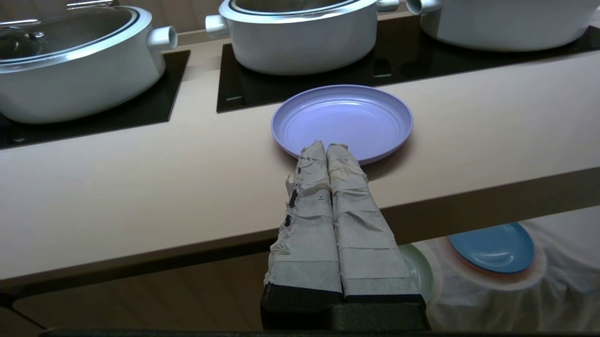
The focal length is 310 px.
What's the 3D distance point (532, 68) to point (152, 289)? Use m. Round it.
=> 0.70 m
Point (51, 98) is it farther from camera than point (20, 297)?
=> yep
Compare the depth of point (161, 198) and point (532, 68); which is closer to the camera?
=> point (161, 198)
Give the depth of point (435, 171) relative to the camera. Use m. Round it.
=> 0.37 m
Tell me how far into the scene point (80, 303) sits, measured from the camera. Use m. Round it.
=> 0.35 m
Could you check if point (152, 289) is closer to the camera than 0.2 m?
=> nope
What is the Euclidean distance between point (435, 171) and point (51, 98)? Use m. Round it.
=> 0.61 m
